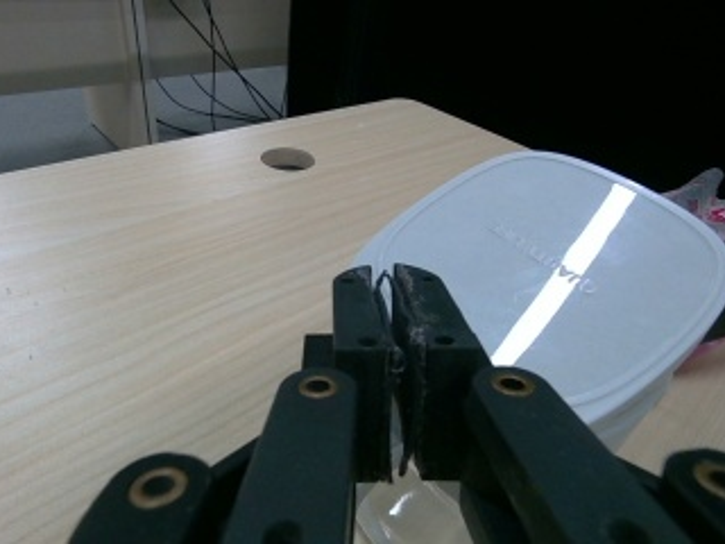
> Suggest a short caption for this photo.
Gripper beside a lidded container
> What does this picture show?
A black robotic gripper is in front of a light wood-grain desk, with a container topped by a translucent whitish lid beside it and some dark cables in the background.
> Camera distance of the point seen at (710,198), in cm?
It's about 35.0 cm away.
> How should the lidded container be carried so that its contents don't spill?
Keep it level, supported from below.
